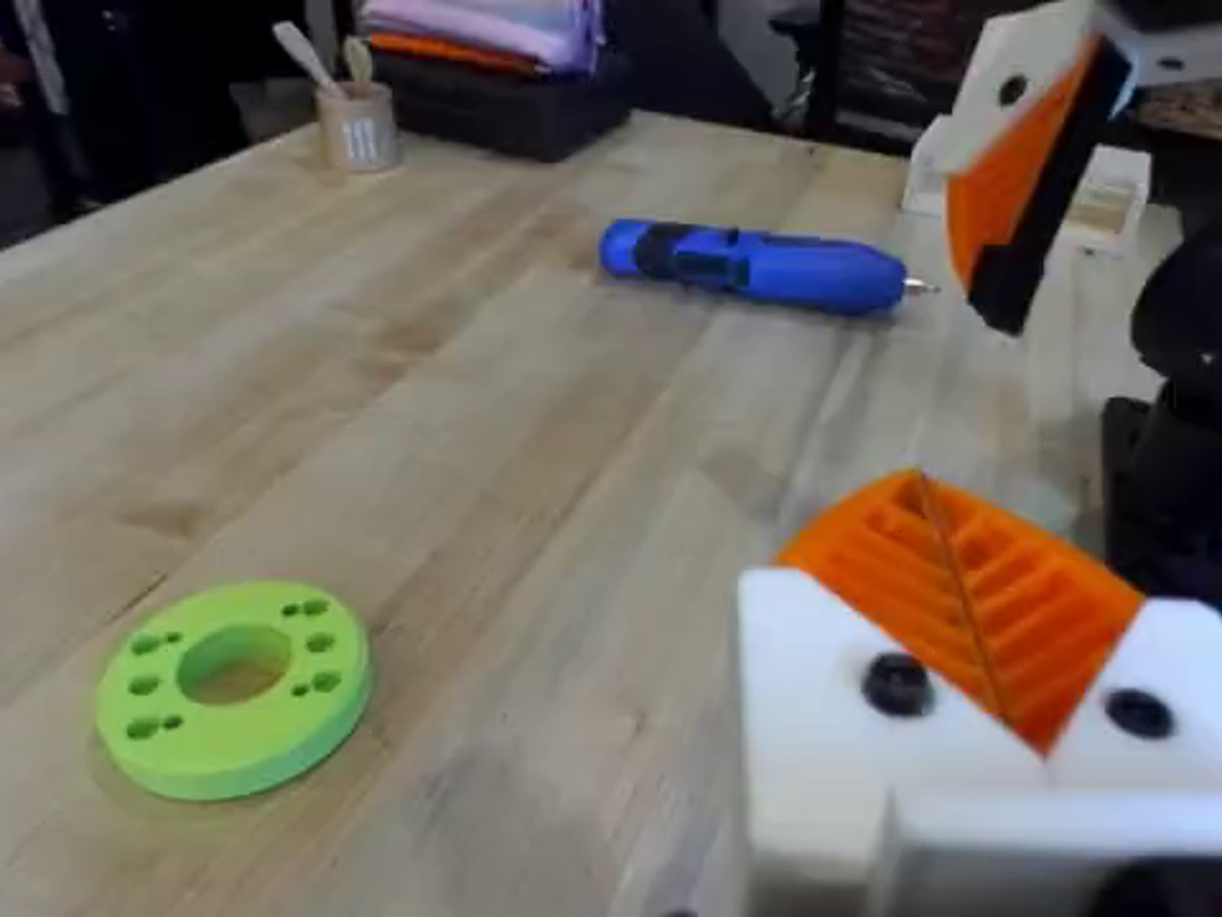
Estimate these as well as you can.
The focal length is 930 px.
Before I go further, how long is the blue screwdriver at pixel column 831, row 276?
23.2 cm
What width must the gripper clear to close on the blue screwdriver at pixel column 831, row 276?
4.1 cm
For this image, determine the depth of the blue screwdriver at pixel column 831, row 276.
59.7 cm
